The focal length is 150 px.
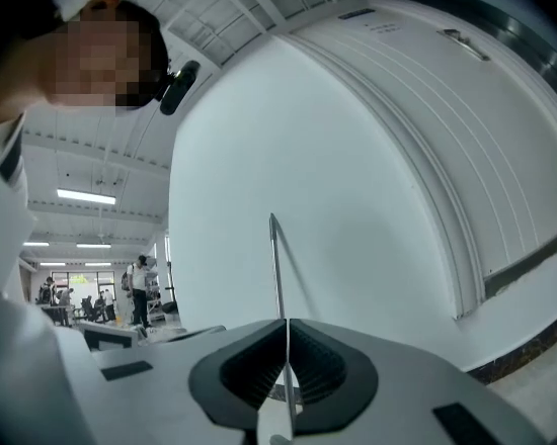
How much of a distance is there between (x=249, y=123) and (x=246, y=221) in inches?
21.08

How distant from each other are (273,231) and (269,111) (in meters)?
0.598

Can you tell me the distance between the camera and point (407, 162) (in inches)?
12.09

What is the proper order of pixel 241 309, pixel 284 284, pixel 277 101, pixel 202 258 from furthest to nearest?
1. pixel 202 258
2. pixel 277 101
3. pixel 241 309
4. pixel 284 284

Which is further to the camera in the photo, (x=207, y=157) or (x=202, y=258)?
(x=207, y=157)

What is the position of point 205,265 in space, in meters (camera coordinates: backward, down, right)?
(-0.750, 0.220, -0.389)

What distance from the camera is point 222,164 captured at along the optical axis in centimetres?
79.9

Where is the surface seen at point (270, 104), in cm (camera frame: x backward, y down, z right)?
(-68.7, -60.1, -4.7)

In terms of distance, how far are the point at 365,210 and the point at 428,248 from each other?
0.192 metres

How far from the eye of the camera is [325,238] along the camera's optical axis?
0.423 meters

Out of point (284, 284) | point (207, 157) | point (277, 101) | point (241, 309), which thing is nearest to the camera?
point (284, 284)

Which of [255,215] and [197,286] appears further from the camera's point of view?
[197,286]

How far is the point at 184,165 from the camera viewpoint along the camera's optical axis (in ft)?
3.801

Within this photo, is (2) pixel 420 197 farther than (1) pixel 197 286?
No

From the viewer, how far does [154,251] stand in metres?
4.466

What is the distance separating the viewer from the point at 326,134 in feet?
1.590

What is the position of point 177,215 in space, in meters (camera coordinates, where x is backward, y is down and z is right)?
(-1.077, -0.062, -0.772)

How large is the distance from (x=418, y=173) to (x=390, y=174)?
0.076m

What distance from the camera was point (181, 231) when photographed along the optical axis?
995mm

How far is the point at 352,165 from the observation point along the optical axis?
41.6 cm

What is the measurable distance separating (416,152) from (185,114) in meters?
2.299

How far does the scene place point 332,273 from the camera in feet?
1.287

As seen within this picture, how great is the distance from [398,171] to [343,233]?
234mm
